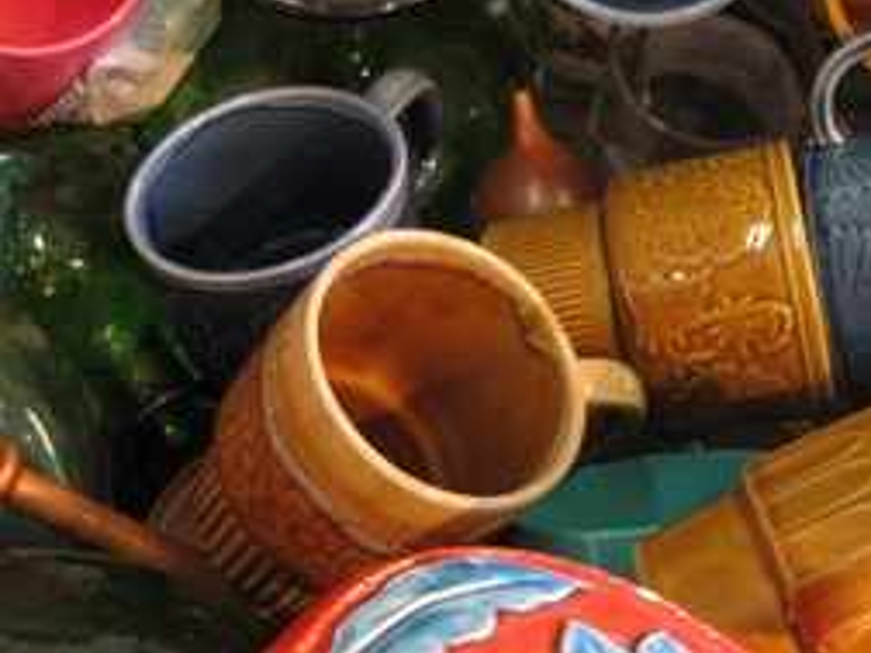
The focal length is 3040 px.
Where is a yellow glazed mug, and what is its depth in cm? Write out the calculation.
Position in the image: (388, 419)
Edges: (184, 540), (554, 319)
Apparent size = √((554 − 184)² + (540 − 319)²) = 431 px
True size ≈ 11.7 cm
Distance = focal length × true size ÷ apparent size = 3040 × 11.7 ÷ 431 = 82.5 cm
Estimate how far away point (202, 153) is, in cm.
86.4
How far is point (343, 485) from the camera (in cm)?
78.4
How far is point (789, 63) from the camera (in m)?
0.986
